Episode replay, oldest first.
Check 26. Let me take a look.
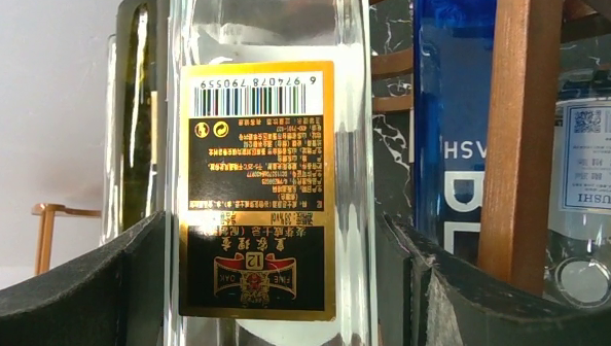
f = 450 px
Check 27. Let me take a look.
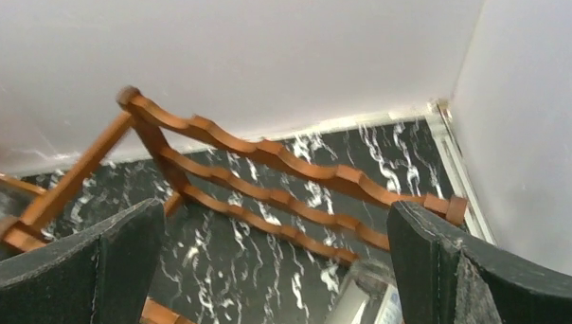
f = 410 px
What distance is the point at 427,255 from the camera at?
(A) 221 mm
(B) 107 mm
(B) 107 mm
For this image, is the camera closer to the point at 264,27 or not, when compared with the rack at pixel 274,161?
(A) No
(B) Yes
(A) No
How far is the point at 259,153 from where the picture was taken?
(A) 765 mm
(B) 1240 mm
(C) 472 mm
(C) 472 mm
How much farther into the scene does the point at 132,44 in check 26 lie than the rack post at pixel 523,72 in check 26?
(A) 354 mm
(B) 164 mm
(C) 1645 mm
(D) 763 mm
(B) 164 mm
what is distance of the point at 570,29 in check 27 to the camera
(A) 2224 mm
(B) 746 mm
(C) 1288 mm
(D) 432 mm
(D) 432 mm
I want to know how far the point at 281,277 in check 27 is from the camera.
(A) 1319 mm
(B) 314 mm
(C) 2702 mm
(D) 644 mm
(D) 644 mm
